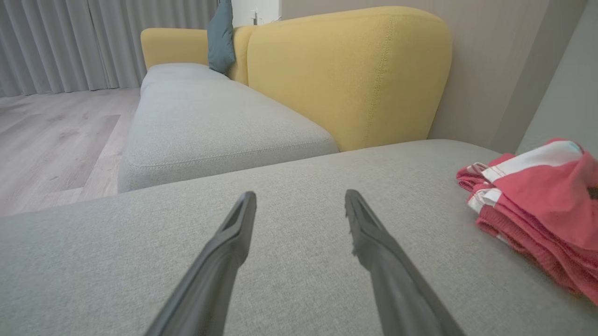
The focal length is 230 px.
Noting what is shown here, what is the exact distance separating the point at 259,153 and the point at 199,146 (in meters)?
0.136

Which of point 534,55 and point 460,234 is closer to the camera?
point 460,234

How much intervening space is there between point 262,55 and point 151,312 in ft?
4.131

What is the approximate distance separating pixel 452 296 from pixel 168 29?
9.700 ft

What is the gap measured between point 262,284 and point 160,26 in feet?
12.231

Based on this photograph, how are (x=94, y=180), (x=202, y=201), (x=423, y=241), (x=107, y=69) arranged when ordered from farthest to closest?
(x=107, y=69) > (x=94, y=180) > (x=202, y=201) > (x=423, y=241)

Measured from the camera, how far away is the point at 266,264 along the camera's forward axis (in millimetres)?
209

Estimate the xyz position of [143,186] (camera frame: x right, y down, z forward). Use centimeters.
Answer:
(-31.8, 1.7, 45.9)

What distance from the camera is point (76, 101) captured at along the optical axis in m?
2.218

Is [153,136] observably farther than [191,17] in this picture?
No

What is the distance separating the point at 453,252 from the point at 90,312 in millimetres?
326

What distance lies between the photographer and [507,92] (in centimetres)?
58.2

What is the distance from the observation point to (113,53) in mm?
2695

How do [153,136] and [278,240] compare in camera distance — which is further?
[153,136]

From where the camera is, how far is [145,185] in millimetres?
459

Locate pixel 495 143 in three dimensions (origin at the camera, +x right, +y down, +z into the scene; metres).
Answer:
(0.575, -0.103, 0.651)

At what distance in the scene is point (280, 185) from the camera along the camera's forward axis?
0.334 m

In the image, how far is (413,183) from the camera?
1.141 ft

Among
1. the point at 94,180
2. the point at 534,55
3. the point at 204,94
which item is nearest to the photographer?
the point at 534,55

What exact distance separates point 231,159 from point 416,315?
1.684 ft

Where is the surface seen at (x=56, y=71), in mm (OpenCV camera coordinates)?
(-2842, -1250, 2500)

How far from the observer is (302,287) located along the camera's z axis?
19.1 cm

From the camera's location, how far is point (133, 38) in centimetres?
273.7
